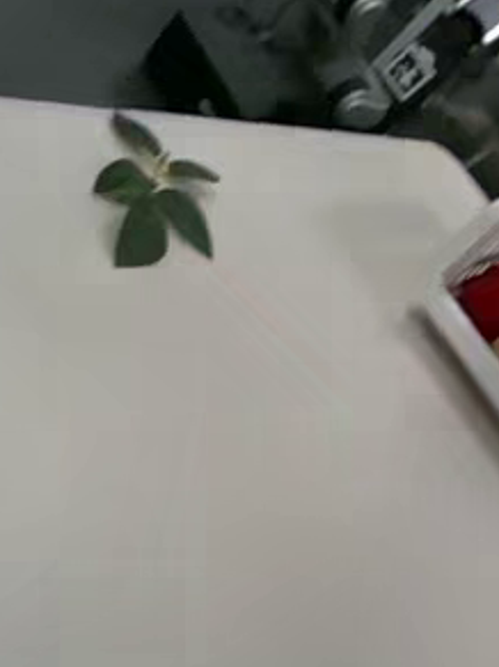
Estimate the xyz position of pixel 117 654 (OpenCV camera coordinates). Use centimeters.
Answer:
(-5.9, 14.4, 39.2)

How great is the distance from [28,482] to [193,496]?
100mm

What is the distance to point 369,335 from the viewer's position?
29.17 inches

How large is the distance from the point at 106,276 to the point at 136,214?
0.206ft

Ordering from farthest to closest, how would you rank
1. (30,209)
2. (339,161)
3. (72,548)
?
1. (339,161)
2. (30,209)
3. (72,548)

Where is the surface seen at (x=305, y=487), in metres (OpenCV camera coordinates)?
(0.035, 0.097, 0.559)

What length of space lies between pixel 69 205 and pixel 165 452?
0.180 metres

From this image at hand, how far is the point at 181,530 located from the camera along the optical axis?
467 millimetres

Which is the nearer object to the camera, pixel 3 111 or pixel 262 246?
pixel 3 111

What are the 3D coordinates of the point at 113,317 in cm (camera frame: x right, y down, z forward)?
(-8.0, -0.8, 54.0)

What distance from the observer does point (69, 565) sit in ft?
1.335

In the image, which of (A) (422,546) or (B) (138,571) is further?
(A) (422,546)

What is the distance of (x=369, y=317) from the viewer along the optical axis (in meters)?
0.759

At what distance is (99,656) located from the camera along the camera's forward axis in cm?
38.6

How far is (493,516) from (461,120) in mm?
3521

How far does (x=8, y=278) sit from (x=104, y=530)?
0.155m

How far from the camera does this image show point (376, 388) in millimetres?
696

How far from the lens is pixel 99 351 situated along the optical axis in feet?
1.684

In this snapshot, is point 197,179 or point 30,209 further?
point 197,179

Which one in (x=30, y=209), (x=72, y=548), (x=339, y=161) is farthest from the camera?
(x=339, y=161)

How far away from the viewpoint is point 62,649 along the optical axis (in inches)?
14.85

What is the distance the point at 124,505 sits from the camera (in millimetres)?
452

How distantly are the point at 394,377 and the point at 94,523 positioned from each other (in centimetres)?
35.7
